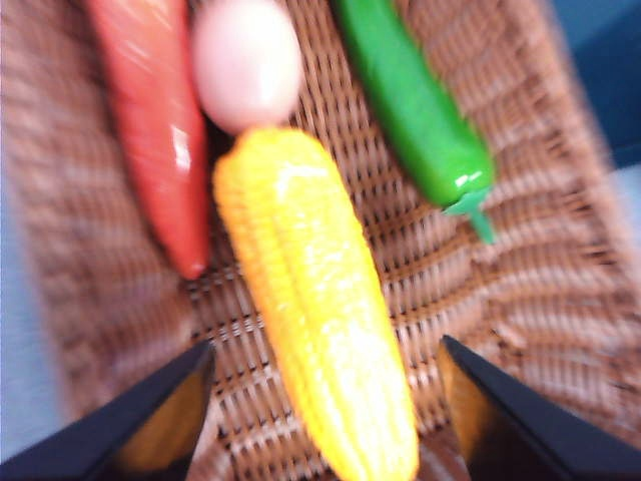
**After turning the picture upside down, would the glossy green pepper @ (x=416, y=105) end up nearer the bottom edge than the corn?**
yes

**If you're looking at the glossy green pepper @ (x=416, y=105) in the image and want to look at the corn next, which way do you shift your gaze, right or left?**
left

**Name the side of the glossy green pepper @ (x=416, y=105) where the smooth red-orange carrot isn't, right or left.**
right

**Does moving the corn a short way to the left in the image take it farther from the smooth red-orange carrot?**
no

